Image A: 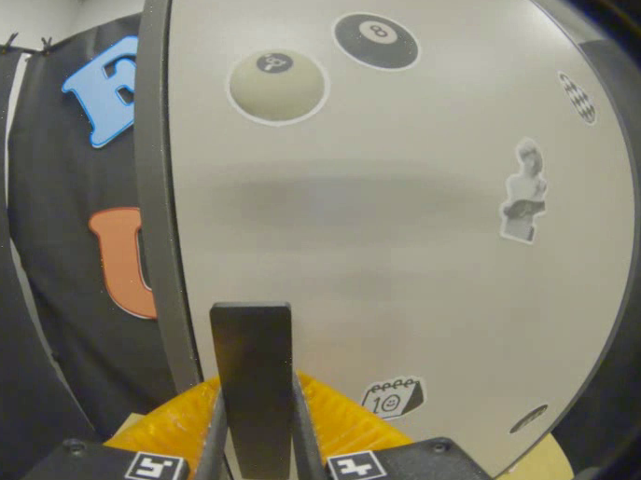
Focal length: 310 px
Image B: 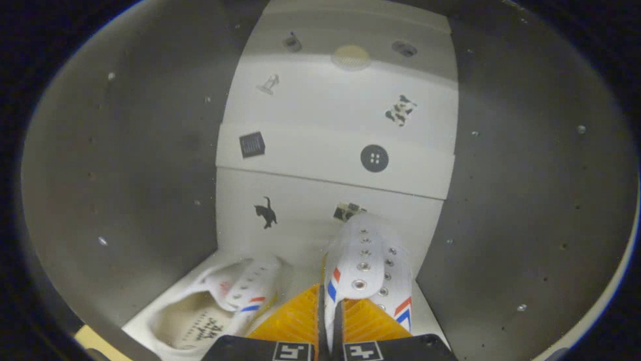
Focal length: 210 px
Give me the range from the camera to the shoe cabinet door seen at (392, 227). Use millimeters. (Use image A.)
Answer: From the lens, the shoe cabinet door seen at (392, 227) is about 150 millimeters away.
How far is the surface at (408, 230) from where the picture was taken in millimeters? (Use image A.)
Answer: Seen from the camera, the surface at (408, 230) lies at a depth of 151 millimeters.
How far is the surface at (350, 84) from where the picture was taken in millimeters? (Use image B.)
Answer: In camera coordinates, the surface at (350, 84) has a depth of 275 millimeters.
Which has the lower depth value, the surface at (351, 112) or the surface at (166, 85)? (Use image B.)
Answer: Between the surface at (351, 112) and the surface at (166, 85), the one more in the foreground is the surface at (166, 85).
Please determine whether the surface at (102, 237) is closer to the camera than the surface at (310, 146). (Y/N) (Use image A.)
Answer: N
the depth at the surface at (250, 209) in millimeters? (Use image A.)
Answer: The surface at (250, 209) lies at roughly 142 millimeters from the camera.
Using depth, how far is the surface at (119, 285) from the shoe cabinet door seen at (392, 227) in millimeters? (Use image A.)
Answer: The estimated distance from the shoe cabinet door seen at (392, 227) to the surface at (119, 285) is 656 millimeters.
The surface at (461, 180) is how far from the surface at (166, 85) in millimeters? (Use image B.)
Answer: The straight-line distance between the surface at (166, 85) and the surface at (461, 180) is 374 millimeters.
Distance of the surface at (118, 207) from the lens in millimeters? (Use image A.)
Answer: The distance from the camera to the surface at (118, 207) is 580 millimeters.
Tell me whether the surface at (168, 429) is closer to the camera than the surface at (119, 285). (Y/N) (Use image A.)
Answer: Y
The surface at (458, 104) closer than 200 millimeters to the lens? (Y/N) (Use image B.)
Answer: N
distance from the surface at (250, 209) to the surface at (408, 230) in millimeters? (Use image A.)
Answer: From the surface at (250, 209) to the surface at (408, 230) it is 79 millimeters.
